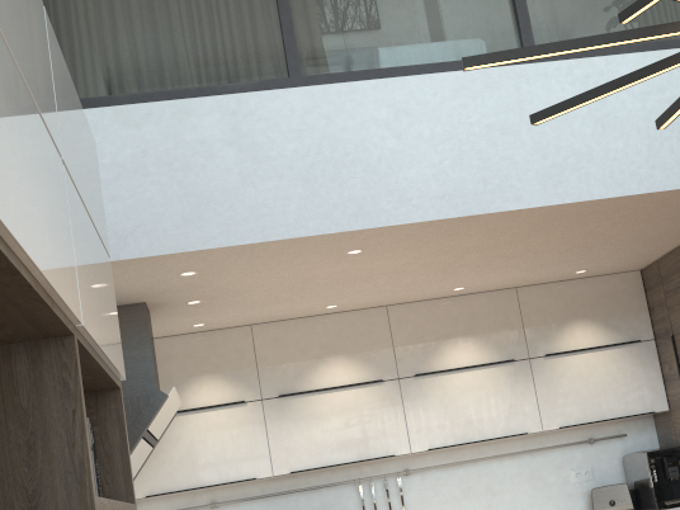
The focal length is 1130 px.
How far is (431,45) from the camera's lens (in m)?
5.37

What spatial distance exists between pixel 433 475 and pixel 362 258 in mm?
2163

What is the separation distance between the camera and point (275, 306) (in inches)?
259

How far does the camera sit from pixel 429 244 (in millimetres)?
5591

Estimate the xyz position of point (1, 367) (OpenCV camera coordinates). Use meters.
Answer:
(-0.74, 0.25, 2.51)

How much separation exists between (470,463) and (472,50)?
3.01 meters

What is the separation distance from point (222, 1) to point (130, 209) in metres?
1.09

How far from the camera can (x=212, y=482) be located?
6790 millimetres

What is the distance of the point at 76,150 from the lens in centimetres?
302

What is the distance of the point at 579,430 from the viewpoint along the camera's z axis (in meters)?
7.38

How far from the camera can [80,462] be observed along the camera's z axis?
8.14 ft

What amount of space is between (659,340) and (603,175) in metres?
2.31

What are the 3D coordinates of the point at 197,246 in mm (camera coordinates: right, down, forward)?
(-621, -34, 4992)

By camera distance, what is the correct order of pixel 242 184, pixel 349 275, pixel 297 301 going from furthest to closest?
pixel 297 301 > pixel 349 275 > pixel 242 184

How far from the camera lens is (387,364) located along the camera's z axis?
23.1 feet

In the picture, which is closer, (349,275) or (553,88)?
(553,88)

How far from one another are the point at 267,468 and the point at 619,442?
7.80 ft

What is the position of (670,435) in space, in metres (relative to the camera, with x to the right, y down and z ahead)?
(2.16, 1.18, 7.18)

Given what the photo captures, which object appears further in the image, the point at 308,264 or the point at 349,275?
the point at 349,275

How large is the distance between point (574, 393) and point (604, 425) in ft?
1.54

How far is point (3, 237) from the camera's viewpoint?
70.7 inches

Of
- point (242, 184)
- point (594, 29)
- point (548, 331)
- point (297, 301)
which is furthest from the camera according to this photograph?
point (548, 331)

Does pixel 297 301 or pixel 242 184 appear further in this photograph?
pixel 297 301
